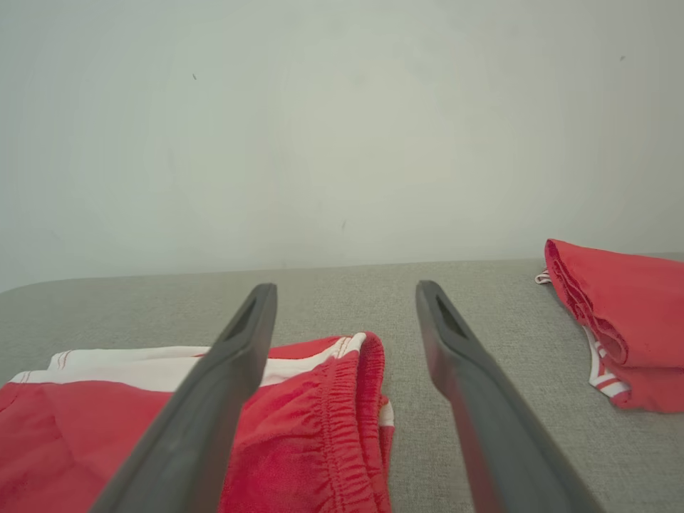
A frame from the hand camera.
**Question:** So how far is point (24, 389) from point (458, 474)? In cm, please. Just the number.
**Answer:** 34.6

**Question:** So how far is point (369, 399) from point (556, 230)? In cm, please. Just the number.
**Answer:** 48.1

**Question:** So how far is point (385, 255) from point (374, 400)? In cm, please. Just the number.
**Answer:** 42.2

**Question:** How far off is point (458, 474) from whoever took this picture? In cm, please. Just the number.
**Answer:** 18.1

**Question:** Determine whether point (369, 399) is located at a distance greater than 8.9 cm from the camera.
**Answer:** yes

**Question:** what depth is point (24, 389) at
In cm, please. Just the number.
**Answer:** 28.3

